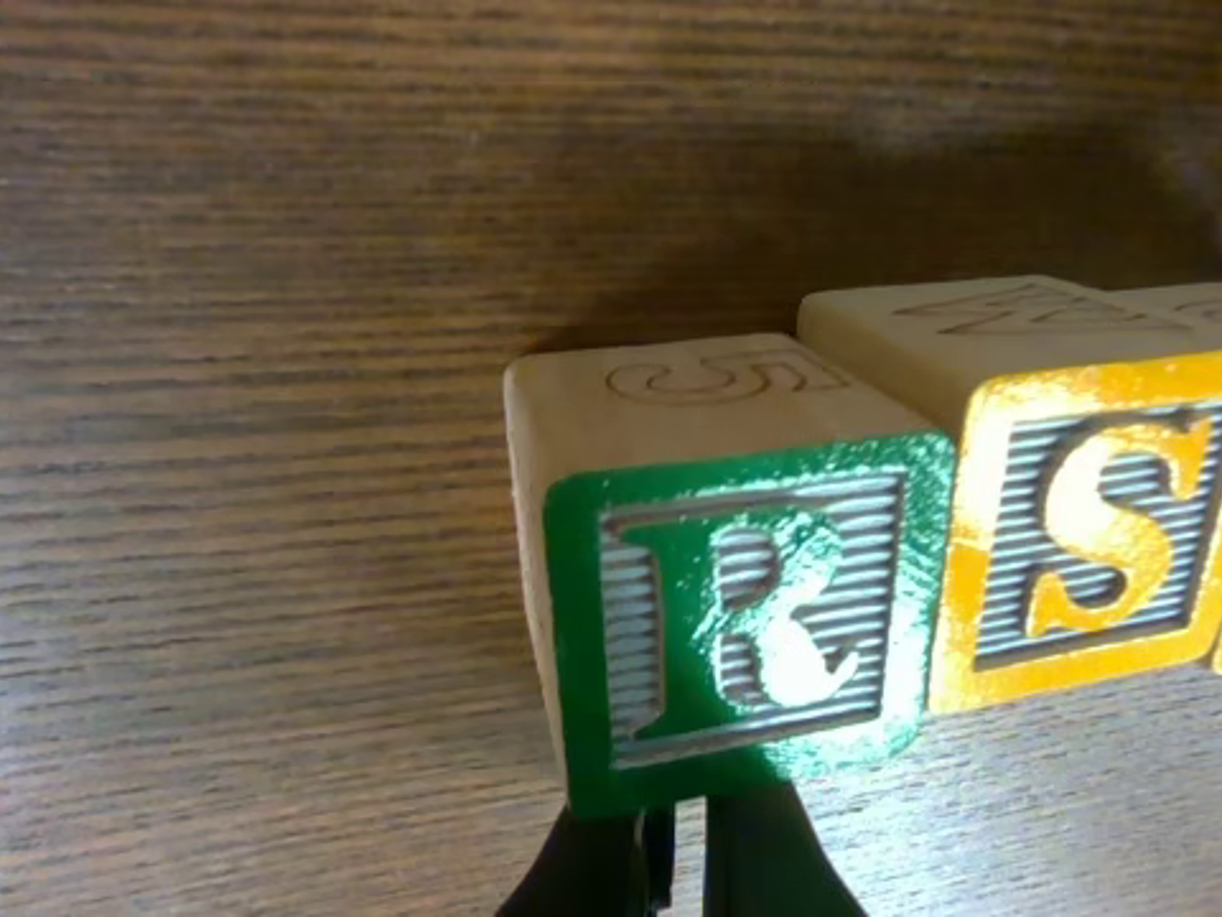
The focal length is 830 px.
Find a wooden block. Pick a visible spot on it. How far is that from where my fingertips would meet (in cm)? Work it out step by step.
Where the fingertips would meet: at (653, 752), depth ≈ 9.5 cm
Wooden block: at (737, 485), depth ≈ 5.7 cm
Forward = object depth - fingertip depth = 5.7 - 9.5 = -3.8 cm
Right of the fingertips ≈ 0.6 cm
Down from the fingertips ≈ -3.2 cm
Total distance = √(forward² + right² + down²) = √((-3.8)² + 0.6² + (-3.2)²) = 5.0 cm
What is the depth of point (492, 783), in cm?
9.9
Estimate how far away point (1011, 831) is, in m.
0.127
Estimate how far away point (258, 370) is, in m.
0.075
